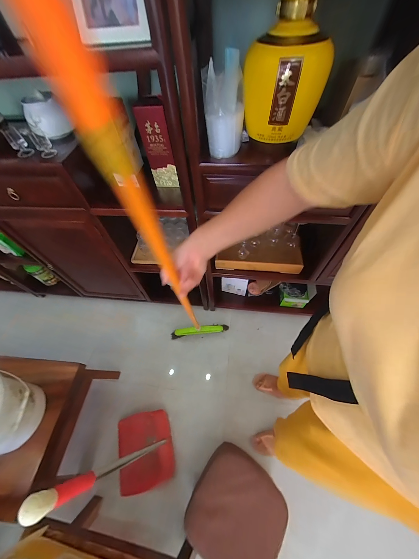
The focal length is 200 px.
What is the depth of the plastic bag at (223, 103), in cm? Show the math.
Edges: (226, 47), (231, 157)
Real size ≈ 26.3 cm
Size in pixels = √((231 − 226)² + (157 − 47)²) = 110 px
Depth = focal length × real size / size in pixels = 200 × 26.3 / 110 = 47.8 cm
